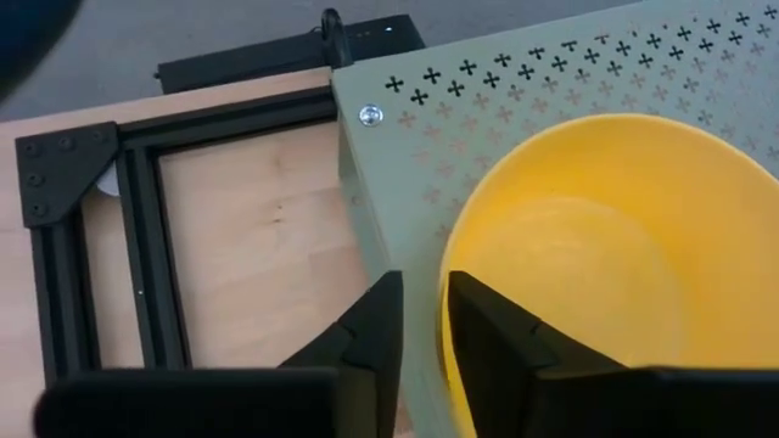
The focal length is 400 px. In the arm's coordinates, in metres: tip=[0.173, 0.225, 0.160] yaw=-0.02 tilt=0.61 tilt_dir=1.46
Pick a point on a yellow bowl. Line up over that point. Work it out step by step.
Yellow bowl: pixel (617, 224)
Spot straight below the gripper: (414, 300)
Gap right in the picture ~ 0.075 m
Gap up in the picture ~ 0.028 m
Picture right, in the arm's axes = (cos(yaw), sin(yaw)) = (cos(-0.02), sin(-0.02)) = (1.000, -0.020)
Picture up, in the arm's axes = (-sin(yaw), cos(yaw)) = (0.020, 1.000)
Move = gap right * picture right + gap up * picture up = 0.075 * (1.000, -0.020) + 0.028 * (0.020, 1.000) = (0.076, 0.026) m
New position = tip + move = (0.173, 0.225) + (0.076, 0.026) = (0.249, 0.251) m
Distance to move = sqrt(0.076**2 + 0.026**2) = 0.080 m
Lined up to begin with (within 0.02 m)? 0.080 >= 0.02, so no
